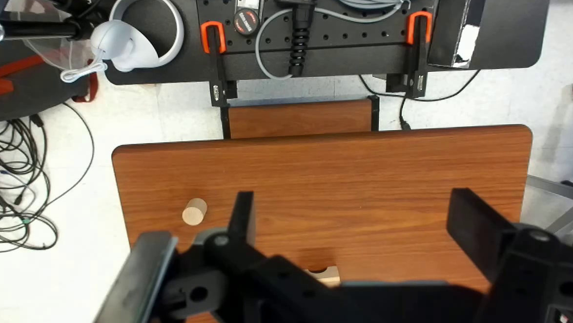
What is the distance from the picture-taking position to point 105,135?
1237 millimetres

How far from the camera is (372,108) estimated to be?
113.0 cm

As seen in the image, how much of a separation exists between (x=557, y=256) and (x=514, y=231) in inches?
0.68

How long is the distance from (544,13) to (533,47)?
1.56 inches

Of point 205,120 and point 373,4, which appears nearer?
point 373,4

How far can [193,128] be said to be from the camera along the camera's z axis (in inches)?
48.39

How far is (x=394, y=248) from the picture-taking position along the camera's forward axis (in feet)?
1.828

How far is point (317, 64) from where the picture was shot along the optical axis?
0.462 metres

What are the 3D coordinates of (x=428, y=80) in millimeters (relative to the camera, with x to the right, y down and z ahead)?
(453, -257, 1133)

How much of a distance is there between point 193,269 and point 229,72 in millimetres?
388

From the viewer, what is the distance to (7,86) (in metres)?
1.003

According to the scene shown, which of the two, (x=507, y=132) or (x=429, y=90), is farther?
(x=429, y=90)

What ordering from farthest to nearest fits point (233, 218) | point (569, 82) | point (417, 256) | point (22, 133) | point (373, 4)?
point (22, 133)
point (569, 82)
point (417, 256)
point (373, 4)
point (233, 218)

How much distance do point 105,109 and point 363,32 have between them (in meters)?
1.039

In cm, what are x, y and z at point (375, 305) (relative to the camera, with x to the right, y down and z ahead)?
(2.2, 3.5, 8.7)

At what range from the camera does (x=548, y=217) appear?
127.9 centimetres

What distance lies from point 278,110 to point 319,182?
1.913ft

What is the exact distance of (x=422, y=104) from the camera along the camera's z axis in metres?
1.157

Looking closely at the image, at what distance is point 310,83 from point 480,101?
55.3 cm

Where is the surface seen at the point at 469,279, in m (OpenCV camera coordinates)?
(0.297, 0.192, 0.574)

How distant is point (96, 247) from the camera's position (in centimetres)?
136.8

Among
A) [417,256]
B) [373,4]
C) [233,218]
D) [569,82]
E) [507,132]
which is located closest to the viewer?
[233,218]

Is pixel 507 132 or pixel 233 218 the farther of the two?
pixel 507 132
